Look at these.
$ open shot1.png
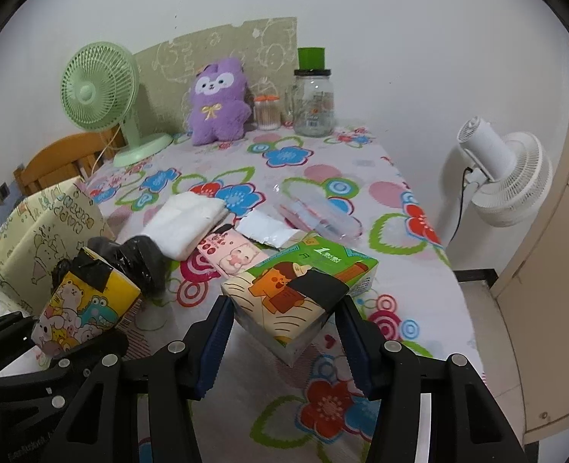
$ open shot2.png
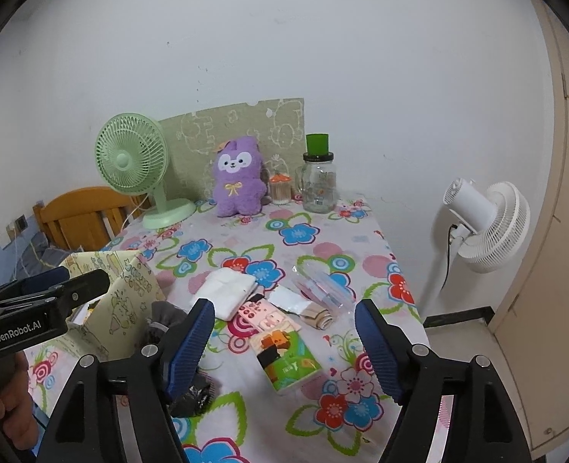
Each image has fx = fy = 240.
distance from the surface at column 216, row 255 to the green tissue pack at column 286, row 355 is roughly 10.8 in
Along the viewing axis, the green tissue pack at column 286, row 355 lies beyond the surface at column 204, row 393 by 1.5 in.
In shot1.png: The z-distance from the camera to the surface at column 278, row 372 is 5.2 in.
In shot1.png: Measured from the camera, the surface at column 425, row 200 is 26.3 in away.
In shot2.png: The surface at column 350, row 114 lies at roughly 22.6 in from the camera.
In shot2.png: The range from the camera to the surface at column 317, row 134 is 19.6 in.
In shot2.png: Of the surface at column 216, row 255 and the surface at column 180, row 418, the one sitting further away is the surface at column 216, row 255.
